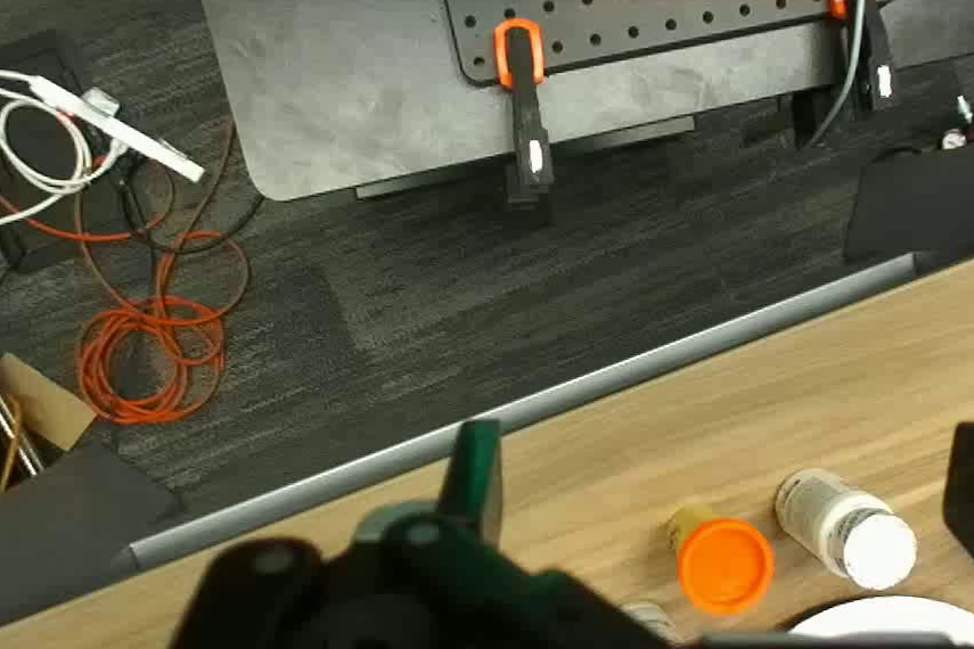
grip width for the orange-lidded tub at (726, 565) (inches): 2.1
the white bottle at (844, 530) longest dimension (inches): 3.5
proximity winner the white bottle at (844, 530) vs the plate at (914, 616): white bottle
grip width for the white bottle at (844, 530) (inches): 1.8
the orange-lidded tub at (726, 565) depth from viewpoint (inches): 17.6
